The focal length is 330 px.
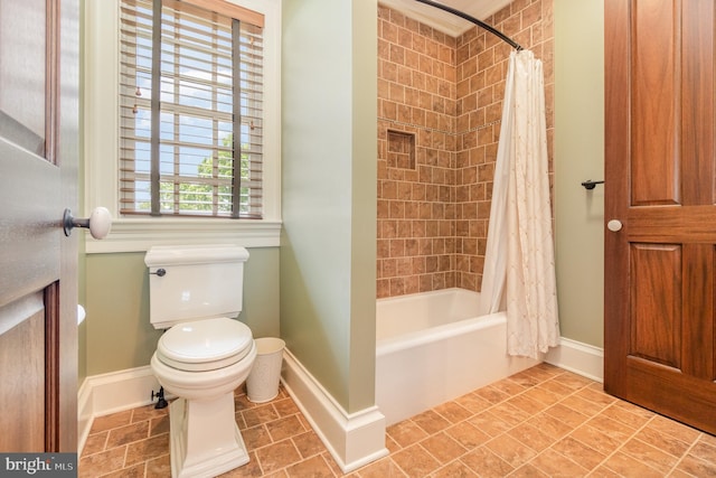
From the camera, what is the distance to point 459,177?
2.91m

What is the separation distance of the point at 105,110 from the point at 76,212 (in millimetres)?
1360

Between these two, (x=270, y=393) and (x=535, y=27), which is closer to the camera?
(x=270, y=393)

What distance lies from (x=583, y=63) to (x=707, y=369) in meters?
1.81

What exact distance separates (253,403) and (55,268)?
1514 mm

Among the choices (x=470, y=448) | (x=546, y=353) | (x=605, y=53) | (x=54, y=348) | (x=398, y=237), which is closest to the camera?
(x=54, y=348)

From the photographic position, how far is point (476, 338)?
1.88 metres

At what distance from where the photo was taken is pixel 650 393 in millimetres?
1641

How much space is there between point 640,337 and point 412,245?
1.52m

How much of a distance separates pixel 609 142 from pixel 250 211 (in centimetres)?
207

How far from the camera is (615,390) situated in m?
1.78

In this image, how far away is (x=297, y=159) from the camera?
6.04ft

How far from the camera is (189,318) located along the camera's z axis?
1668 mm

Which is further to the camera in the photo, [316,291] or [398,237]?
[398,237]

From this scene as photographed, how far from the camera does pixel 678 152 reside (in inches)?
59.8

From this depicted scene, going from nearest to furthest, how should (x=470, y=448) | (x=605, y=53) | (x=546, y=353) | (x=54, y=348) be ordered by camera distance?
(x=54, y=348) < (x=470, y=448) < (x=605, y=53) < (x=546, y=353)

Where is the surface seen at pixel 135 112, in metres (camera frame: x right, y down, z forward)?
(-1.17, -0.66, 1.72)

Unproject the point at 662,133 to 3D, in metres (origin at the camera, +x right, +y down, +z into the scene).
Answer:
(1.45, -0.50, 1.56)

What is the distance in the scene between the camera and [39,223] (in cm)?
44

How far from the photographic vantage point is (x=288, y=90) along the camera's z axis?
195cm

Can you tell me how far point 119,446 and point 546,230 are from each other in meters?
2.52

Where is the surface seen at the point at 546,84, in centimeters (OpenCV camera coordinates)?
(130, -106, 225)

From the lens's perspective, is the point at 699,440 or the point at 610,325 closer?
the point at 699,440
